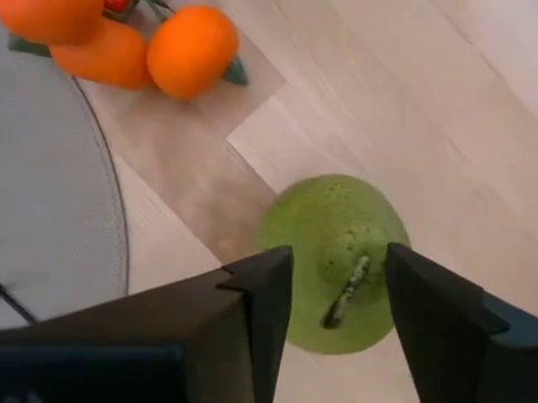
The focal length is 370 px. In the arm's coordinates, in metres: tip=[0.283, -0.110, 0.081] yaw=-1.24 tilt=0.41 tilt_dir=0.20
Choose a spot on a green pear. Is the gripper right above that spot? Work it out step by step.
Green pear: pixel (331, 263)
Spot straight below the gripper: (337, 262)
Gap right in the picture ≈ -0.002 m
Gap up in the picture ≈ 0.001 m
Picture right, in the arm's axes = (cos(yaw), sin(yaw)) = (cos(-1.24), sin(-1.24)) = (0.325, -0.946)
Picture up, in the arm's axes = (-sin(yaw), cos(yaw)) = (0.946, 0.325)
Move = gap right × picture right + gap up × picture up = -0.002 × (0.325, -0.946) + 0.001 × (0.946, 0.325) = (0.000, 0.002) m
Target = tip + move = (0.283, -0.110) + (0.000, 0.002) = (0.283, -0.108) m
Length of the move = √(0.000² + 0.002²) = 0.002 m
Lined up (within 0.02 m)? 0.002 < 0.02, so yes
